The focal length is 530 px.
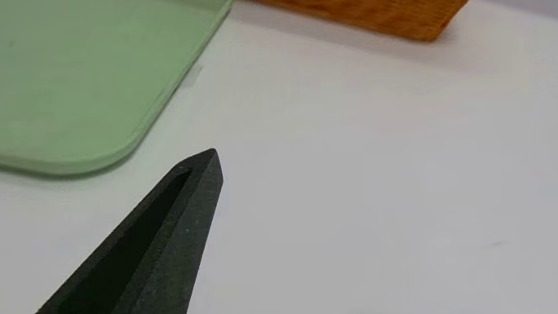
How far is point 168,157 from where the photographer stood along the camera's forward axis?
29.6cm

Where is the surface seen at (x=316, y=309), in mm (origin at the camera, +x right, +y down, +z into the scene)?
(17, 66, 226)

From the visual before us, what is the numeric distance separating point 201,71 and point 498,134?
0.211 meters

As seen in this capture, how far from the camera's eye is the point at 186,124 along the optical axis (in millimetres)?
323

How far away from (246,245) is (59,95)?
0.150 meters

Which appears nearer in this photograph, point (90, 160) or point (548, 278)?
point (548, 278)

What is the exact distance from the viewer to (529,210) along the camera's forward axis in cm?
29.6

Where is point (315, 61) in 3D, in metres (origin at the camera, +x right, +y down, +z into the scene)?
(0.029, -0.072, 0.408)

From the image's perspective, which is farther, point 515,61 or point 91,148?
point 515,61

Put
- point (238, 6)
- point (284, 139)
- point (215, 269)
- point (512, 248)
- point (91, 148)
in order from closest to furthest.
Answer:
point (215, 269) → point (512, 248) → point (91, 148) → point (284, 139) → point (238, 6)

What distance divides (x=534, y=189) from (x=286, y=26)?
9.47 inches

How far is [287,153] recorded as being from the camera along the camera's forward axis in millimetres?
312

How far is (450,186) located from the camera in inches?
12.03

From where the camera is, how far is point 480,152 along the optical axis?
1.108 feet

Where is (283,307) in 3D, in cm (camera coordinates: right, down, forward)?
(0.2, 6.4, 22.6)

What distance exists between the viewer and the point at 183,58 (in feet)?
1.248

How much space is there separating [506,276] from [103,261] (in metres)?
0.221

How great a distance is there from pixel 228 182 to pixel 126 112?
0.259 feet

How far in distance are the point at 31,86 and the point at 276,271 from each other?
18.6 cm

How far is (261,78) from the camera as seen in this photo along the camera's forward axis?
0.376 m

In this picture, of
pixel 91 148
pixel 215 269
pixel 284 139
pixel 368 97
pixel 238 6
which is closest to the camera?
pixel 215 269

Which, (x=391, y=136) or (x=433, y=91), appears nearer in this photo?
(x=391, y=136)

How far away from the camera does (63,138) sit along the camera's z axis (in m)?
0.297
